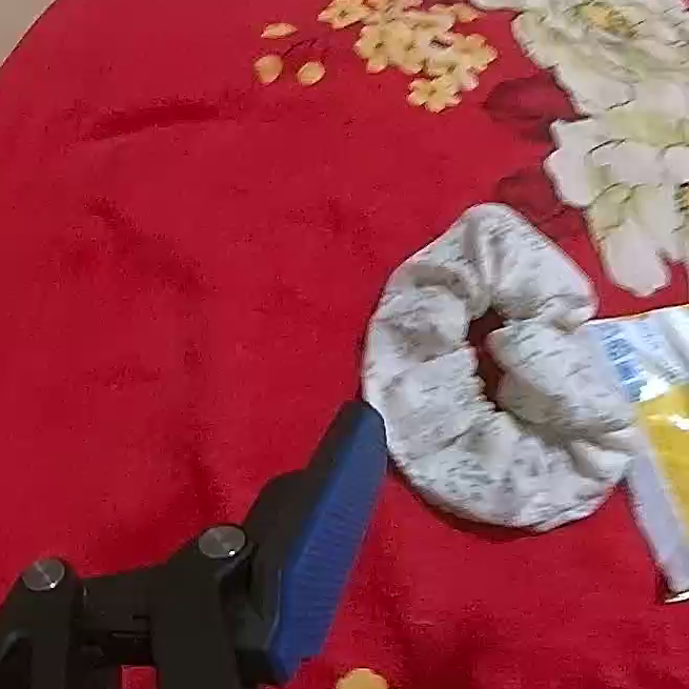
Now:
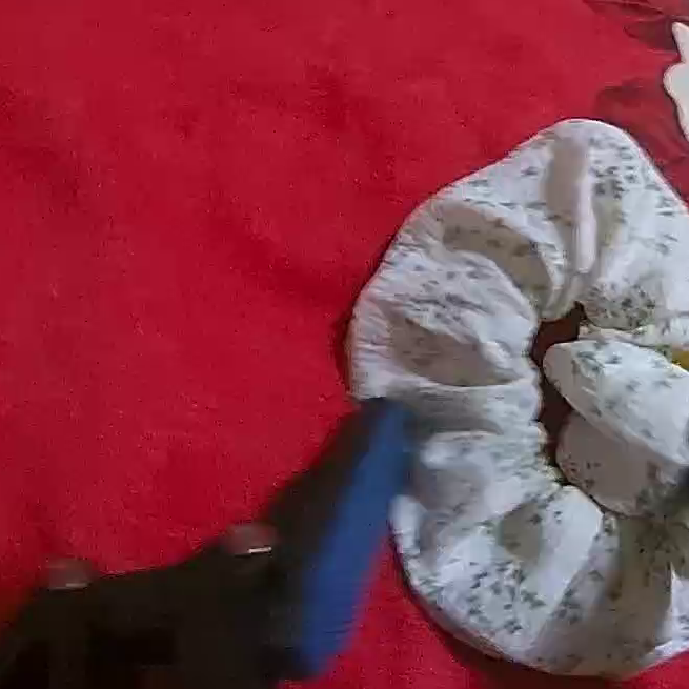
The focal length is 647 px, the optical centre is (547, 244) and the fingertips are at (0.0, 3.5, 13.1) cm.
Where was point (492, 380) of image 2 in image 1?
[446, 351]
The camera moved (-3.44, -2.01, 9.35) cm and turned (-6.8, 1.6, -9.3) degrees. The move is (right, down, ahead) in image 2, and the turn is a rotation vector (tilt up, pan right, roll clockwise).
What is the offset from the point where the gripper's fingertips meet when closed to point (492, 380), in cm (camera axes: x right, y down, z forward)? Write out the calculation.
Same point in image 1: (446, 351)
Lens distortion: small
With the camera's turn undone = (446, 351) rotated by (6.8, -1.6, 9.3) degrees = (419, 255)
Parallax in y = 255 - 380 = -125 px
Pixels from centre = 255 - 244 = 11 px
Depth = (focal length × move down - pixels from centre × move ahead) / parallax = (647 × (-2.01) - 11 × 9.35) / (-125) = (-1300.47 - 102.85) / (-125) = -1403.32 / (-125) = 11.2 cm
Right of the camera = (x - centre x) × depth / focal length = (492 - 547) × 11.2 / 647 = -1.0 cm
Down from the camera = (y - centre y) × depth / focal length = (380 - 244) × 11.2 / 647 = 2.4 cm
From the fingertips = (right, down, depth) - fingertips = (-1.0, 2.4, 11.2) - (0.0, 3.5, 13.1) = (-1.0, -1.1, -1.9) cm
Between the fingers? maybe
